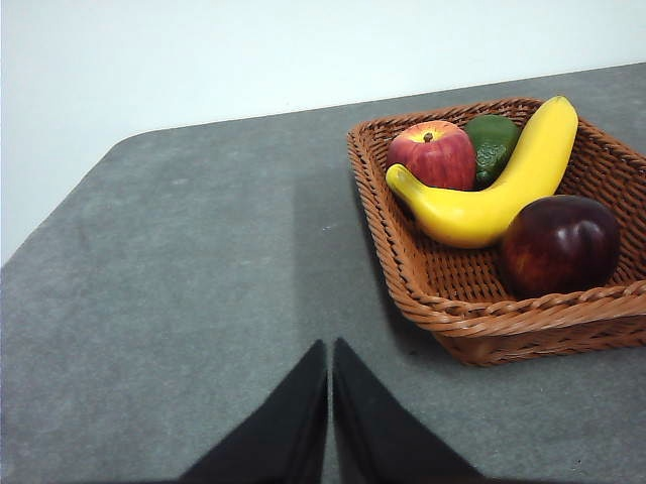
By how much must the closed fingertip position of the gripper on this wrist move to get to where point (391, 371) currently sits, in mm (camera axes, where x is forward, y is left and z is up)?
(139, -34, -44)

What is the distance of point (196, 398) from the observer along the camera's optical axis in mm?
262

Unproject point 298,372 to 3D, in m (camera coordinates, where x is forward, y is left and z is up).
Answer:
(0.102, 0.007, -0.029)

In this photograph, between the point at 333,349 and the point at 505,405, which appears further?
the point at 333,349

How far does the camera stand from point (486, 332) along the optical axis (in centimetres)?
20.4

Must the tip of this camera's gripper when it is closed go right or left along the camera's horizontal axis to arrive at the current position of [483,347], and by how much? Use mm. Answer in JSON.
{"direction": "right", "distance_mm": 75}

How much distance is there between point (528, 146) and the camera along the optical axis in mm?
351

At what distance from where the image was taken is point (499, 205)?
30.7 centimetres

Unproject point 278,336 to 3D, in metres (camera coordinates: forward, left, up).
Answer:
(0.297, 0.034, -0.061)

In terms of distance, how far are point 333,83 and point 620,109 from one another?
0.376 metres

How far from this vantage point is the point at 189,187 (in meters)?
0.513

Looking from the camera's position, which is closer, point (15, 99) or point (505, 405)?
point (505, 405)

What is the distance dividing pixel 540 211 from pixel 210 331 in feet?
0.721

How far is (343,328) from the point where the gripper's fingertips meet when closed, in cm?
17.4

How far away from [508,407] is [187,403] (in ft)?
0.568

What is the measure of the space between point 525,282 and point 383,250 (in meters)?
0.083

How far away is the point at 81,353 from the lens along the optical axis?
0.305 metres

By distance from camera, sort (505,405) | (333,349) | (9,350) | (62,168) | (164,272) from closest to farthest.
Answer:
(505,405)
(333,349)
(9,350)
(164,272)
(62,168)

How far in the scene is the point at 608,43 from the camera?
689 millimetres

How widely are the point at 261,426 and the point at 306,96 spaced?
660 millimetres

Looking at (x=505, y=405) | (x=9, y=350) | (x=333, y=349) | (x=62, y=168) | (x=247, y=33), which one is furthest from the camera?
(x=62, y=168)

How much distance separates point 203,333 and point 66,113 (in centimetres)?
53.3

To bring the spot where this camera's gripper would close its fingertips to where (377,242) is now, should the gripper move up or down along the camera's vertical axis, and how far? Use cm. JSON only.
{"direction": "up", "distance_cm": 3.0}

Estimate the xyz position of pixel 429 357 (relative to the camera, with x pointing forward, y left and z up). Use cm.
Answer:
(26.7, -5.7, -6.7)

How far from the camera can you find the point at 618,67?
69.9cm

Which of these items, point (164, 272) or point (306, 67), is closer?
point (164, 272)

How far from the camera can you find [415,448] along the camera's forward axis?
2.89 inches
